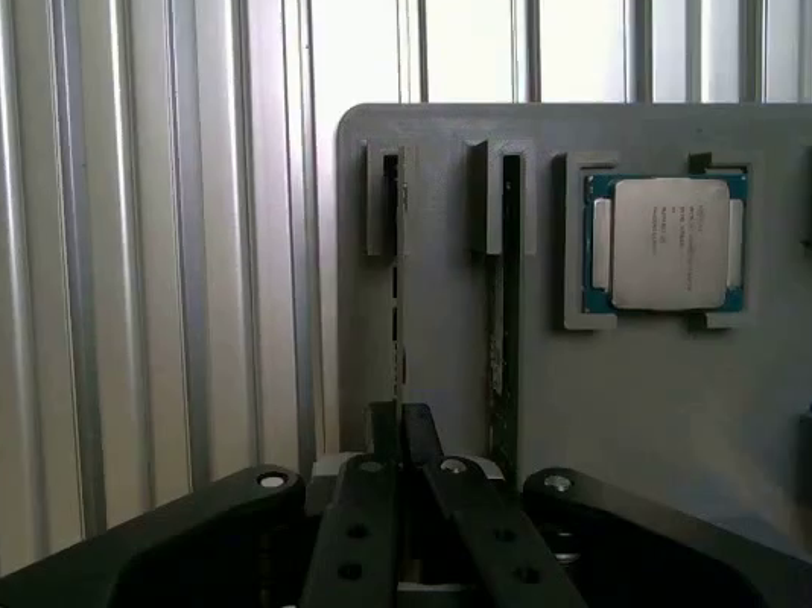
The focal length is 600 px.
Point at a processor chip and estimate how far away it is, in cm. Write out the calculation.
Location: (662, 240)
Endpoints: (587, 242), (742, 242)
Apparent span = 742 - 587 = 155 px
Actual span ~ 5.1 cm
Depth = focal length * actual span / apparent span = 600 * 5.1 / 155 = 19.7 cm
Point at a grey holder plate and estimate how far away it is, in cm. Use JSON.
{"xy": [447, 364], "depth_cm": 20.5}
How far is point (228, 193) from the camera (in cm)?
21.0
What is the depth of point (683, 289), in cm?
19.0
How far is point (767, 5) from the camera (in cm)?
20.8
